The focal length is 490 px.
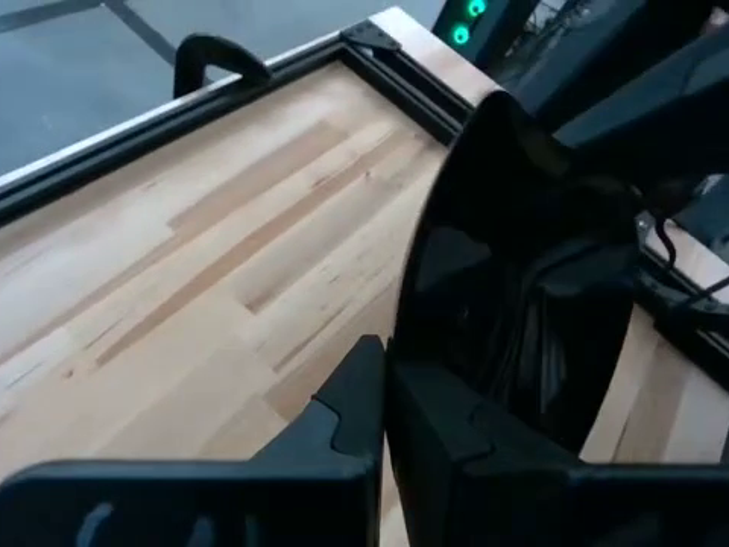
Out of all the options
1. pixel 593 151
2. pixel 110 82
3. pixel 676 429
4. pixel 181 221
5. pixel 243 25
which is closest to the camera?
pixel 593 151

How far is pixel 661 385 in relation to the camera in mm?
514

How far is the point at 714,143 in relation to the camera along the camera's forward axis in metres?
0.118

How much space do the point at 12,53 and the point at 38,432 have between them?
5.695ft

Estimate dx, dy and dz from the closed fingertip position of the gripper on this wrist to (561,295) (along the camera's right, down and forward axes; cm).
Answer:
(4.6, -1.4, 2.1)

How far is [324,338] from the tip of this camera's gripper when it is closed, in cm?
30.7

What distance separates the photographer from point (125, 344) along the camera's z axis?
1.161ft

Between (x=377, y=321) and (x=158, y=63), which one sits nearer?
(x=377, y=321)

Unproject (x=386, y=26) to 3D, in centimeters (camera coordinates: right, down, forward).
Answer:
(2.9, -34.0, 68.0)

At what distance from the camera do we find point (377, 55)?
2.048ft

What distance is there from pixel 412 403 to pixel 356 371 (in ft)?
0.039

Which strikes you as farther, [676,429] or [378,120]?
[378,120]

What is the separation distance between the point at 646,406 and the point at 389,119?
41.4cm

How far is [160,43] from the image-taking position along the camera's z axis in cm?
177.8

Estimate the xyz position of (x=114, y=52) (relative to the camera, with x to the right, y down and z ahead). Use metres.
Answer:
(-0.874, -0.772, 1.680)

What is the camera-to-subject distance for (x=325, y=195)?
1.621 ft

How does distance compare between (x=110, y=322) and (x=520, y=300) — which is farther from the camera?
(x=110, y=322)

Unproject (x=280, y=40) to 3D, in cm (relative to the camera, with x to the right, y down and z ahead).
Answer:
(-35.1, -96.4, 202.6)

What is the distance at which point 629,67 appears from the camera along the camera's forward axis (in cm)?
13.1

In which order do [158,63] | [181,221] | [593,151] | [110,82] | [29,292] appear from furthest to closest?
[158,63] > [110,82] > [181,221] > [29,292] > [593,151]

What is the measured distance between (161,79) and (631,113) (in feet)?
6.132

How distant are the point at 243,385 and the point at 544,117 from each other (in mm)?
305

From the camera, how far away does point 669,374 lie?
1.723 ft

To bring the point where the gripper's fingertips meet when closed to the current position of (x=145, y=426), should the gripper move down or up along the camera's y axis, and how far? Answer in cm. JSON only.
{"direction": "down", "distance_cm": 8.5}

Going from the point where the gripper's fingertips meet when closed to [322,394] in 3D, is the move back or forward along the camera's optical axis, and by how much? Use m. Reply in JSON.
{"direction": "back", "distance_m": 0.035}

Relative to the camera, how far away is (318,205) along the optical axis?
48.4cm

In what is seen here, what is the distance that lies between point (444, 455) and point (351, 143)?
51.2 cm
